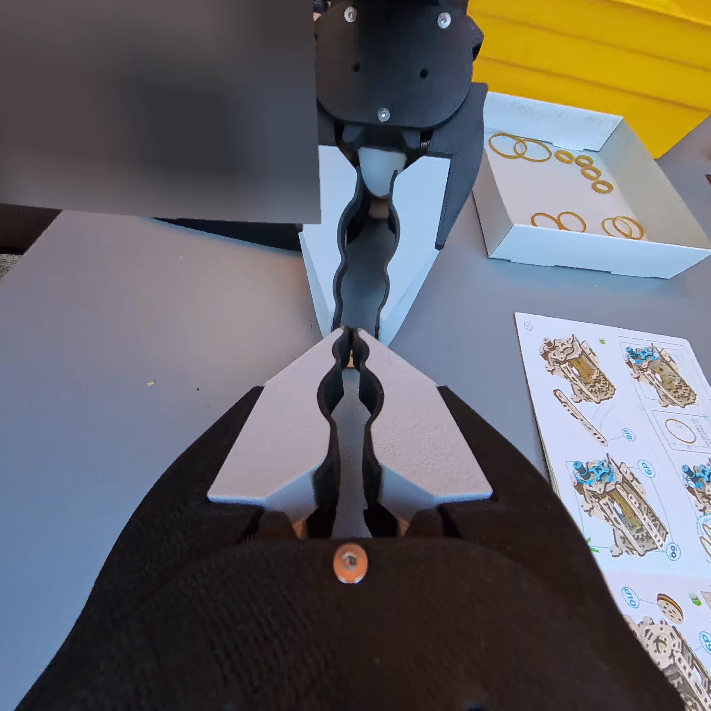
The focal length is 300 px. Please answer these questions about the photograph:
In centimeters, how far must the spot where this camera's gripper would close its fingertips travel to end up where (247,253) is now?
10.8

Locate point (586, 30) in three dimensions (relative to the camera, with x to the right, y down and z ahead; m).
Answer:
(0.197, -0.277, 0.254)

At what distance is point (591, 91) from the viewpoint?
0.964 ft

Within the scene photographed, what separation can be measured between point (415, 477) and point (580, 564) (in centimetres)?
3.2

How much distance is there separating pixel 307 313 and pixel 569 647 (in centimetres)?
17.7

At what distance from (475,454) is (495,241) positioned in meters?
0.207

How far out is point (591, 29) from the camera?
0.254 m

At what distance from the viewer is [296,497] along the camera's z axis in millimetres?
67

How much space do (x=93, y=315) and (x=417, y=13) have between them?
0.221 metres

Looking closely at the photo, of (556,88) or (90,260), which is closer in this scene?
(90,260)

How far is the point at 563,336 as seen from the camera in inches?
8.43

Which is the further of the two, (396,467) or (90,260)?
(90,260)

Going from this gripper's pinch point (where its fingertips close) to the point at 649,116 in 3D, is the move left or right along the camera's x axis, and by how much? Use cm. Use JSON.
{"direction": "right", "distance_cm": 30.4}

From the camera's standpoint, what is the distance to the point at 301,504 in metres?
0.069

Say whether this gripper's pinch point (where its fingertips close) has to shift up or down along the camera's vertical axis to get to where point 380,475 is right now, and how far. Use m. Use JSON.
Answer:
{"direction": "down", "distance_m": 0.041}

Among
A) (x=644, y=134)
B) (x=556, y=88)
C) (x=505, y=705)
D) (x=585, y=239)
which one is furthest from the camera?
(x=644, y=134)

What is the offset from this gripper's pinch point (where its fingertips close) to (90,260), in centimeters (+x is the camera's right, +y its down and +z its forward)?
(-16.4, -4.6, 3.4)

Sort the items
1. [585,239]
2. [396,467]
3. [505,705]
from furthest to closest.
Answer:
[585,239] > [396,467] > [505,705]

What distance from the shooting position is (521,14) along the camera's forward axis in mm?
250

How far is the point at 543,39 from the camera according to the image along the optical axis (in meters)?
0.262

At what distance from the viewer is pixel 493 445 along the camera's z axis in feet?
0.249

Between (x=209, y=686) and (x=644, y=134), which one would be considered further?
(x=644, y=134)

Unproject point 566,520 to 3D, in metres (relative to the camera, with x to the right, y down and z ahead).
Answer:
(0.042, 0.033, 0.060)

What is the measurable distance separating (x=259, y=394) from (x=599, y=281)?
287mm

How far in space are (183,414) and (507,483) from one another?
0.500 feet

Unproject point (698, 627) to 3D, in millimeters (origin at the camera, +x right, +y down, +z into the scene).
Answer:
(164, 130, 143)

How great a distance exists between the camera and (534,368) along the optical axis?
0.199 m
